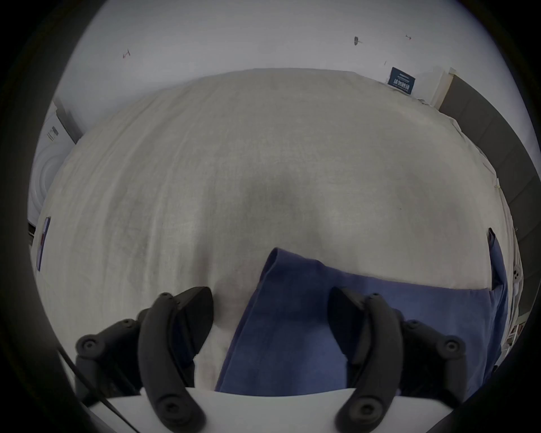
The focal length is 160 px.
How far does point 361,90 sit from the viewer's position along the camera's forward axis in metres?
0.297

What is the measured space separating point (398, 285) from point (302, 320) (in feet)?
0.297

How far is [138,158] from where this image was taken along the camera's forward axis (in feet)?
0.548

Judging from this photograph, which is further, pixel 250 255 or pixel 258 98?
pixel 258 98

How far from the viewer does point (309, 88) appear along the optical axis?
268mm

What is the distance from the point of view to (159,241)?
0.374 feet

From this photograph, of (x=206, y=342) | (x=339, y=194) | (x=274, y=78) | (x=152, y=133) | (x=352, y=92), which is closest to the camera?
(x=206, y=342)

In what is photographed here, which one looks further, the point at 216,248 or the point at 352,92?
the point at 352,92

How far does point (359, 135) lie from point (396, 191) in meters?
0.095

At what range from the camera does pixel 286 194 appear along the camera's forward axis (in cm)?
13.4

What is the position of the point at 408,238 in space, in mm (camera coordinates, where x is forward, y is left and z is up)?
(115, -130, -20)

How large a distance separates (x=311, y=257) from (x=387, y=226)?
8.0 cm

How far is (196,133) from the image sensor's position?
0.596 ft

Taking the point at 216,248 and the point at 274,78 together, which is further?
the point at 274,78

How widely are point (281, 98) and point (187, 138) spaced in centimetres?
17.5

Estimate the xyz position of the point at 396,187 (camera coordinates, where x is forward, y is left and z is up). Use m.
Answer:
(0.140, -0.139, 0.033)

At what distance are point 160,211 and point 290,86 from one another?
345mm

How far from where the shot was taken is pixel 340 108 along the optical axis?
0.717ft

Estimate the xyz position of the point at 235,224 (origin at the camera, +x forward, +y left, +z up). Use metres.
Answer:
(0.122, 0.028, -0.006)

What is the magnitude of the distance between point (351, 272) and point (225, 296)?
0.093 meters

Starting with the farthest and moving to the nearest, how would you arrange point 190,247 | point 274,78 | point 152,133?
1. point 274,78
2. point 152,133
3. point 190,247

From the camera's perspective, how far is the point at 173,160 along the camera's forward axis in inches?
6.21

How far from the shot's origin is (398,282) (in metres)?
0.100
